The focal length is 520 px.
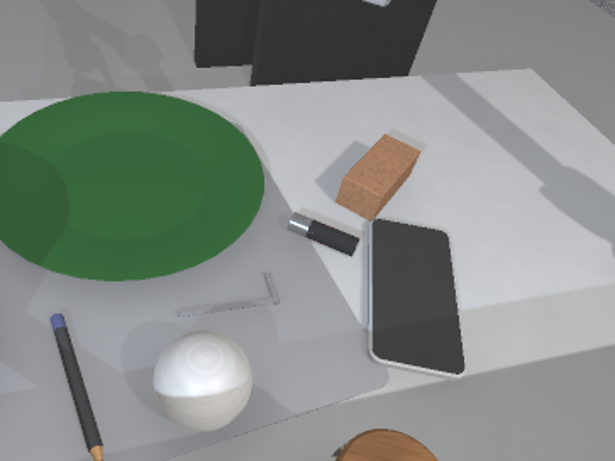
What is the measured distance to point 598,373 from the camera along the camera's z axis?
45.8 centimetres

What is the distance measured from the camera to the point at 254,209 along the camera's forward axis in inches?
19.05

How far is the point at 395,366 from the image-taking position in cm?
41.4

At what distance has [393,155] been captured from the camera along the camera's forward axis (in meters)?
0.552

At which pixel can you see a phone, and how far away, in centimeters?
[414,300], 45.9 centimeters

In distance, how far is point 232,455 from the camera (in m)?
0.343

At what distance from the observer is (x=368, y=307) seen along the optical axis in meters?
0.448

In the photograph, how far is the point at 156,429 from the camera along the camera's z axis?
34.2 centimetres

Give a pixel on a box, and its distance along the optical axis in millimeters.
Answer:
(376, 177), 522 millimeters
